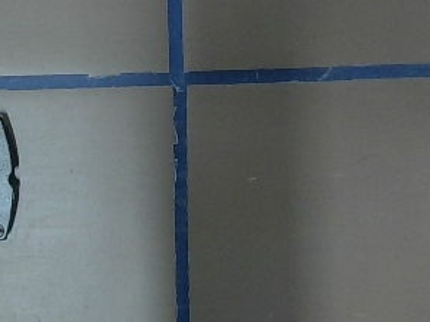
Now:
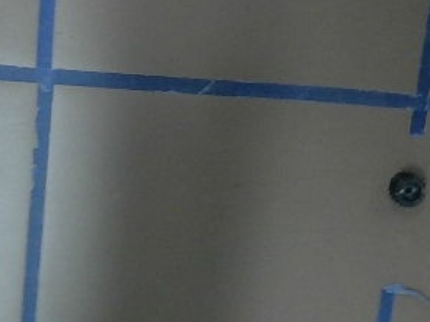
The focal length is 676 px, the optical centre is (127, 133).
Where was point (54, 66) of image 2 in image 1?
[186, 69]
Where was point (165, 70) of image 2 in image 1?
[286, 62]
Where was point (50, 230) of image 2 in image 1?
[194, 217]
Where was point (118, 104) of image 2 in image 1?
[247, 96]
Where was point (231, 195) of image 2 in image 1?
[355, 169]
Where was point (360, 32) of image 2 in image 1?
out of view
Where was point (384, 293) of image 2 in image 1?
out of view
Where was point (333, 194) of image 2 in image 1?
out of view
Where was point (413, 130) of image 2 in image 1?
out of view
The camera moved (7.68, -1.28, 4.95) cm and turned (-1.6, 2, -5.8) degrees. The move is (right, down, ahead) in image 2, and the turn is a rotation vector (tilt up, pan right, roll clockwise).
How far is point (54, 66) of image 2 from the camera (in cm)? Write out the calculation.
In image 1: (186, 69)
Lens distortion: small
With the camera's turn undone = (186, 69) rotated by (1.6, -2, 5.8) degrees = (170, 55)
Disparity in x = 170 − 54 = 116 px
Pixels from centre = 170 − 127 = 43 px
Depth = (focal length × move right − pixels from centre × move ahead) / disparity = (676 × 7.68 − 43 × 4.95) / 116 = (5191.68 − 212.85) / 116 = 4978.83 / 116 = 42.9 cm
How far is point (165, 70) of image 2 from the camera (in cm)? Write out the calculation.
In image 1: (286, 62)
Lens distortion: small
With the camera's turn undone = (286, 62) rotated by (1.6, -2, 5.8) degrees = (269, 59)
Disparity in x = 269 − 165 = 104 px
Pixels from centre = 269 − 127 = 142 px
Depth = (focal length × move right − pixels from centre × move ahead) / disparity = (676 × 7.68 − 142 × 4.95) / 104 = (5191.68 − 702.9) / 104 = 4488.78 / 104 = 43.2 cm
